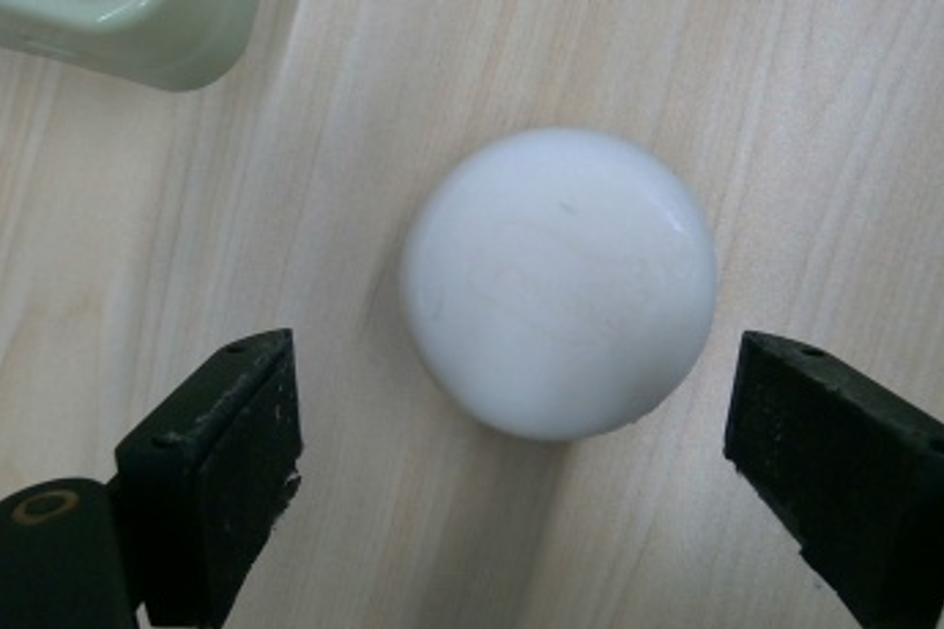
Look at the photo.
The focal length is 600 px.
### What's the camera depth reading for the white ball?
about 0.115 m

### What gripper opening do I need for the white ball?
about 0.061 m

